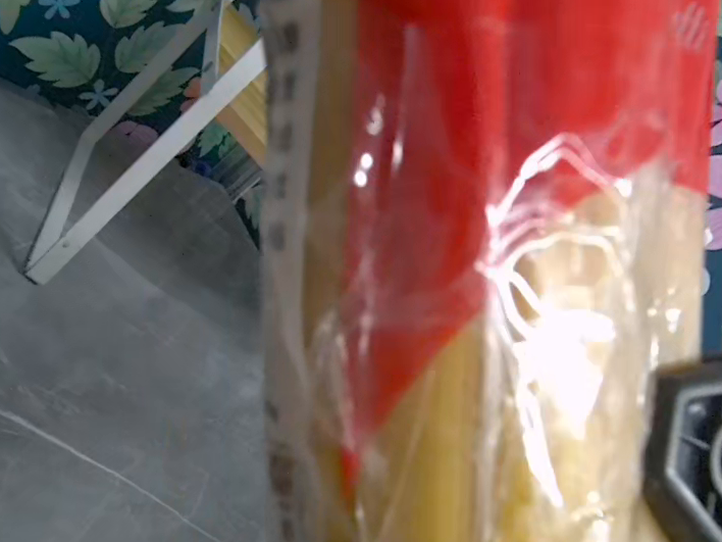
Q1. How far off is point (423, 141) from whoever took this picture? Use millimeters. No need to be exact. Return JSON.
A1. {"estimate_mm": 76}

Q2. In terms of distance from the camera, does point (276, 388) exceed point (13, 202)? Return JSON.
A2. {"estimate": false}

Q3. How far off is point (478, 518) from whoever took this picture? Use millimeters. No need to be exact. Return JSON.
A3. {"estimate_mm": 75}

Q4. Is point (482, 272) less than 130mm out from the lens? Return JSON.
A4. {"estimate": true}

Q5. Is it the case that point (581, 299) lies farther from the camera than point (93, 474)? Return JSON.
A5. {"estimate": false}

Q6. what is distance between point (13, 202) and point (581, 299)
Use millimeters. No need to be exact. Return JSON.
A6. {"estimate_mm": 459}

